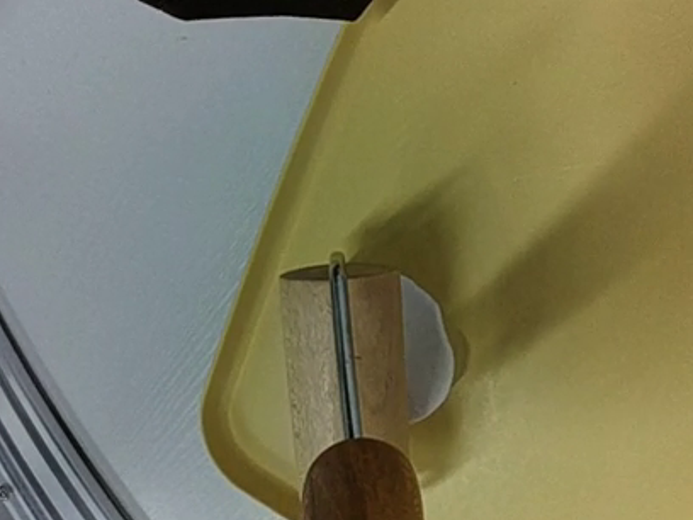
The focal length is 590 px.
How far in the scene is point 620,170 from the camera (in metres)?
0.197

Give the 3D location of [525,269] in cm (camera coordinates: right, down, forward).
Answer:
(6.7, 0.3, 21.2)

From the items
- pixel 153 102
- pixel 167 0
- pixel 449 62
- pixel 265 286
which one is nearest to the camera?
pixel 167 0

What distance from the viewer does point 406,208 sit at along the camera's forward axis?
0.753 feet

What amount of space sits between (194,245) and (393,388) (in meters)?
0.136

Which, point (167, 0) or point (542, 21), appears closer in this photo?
point (167, 0)

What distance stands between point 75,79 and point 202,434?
211 mm

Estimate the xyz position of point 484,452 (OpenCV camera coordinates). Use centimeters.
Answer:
(5.5, 7.7, 22.0)

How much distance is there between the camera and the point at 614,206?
0.653ft

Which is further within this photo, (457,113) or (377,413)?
(457,113)

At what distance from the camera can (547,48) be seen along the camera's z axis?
0.206 m

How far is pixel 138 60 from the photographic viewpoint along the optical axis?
0.938 feet

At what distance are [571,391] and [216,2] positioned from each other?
186mm

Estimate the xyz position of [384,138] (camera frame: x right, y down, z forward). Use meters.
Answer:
(0.015, -0.049, 0.232)

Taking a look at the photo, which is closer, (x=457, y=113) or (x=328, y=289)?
(x=328, y=289)

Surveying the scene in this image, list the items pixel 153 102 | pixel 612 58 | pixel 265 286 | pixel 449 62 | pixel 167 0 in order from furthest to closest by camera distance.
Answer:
pixel 153 102, pixel 265 286, pixel 449 62, pixel 612 58, pixel 167 0

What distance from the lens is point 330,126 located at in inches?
9.50

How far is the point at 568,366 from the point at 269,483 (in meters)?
0.145

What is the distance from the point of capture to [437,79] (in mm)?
223

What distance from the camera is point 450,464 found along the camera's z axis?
22.5cm

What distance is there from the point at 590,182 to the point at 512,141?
0.033 meters

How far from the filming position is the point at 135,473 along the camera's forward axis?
0.296 m

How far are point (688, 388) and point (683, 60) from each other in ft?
0.405
